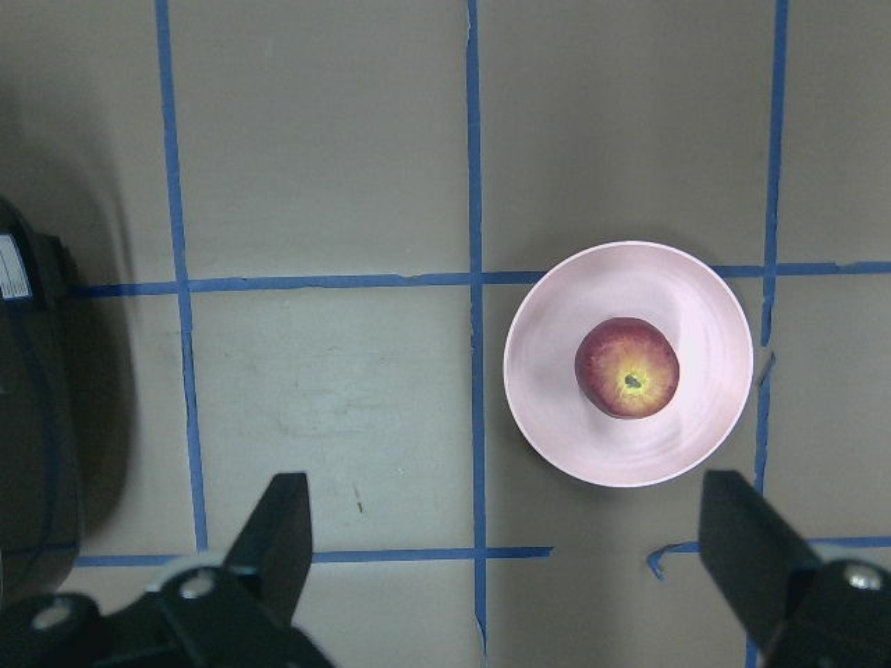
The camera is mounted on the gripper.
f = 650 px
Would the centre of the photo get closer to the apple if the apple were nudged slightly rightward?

No.

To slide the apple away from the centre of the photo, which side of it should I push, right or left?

Left.

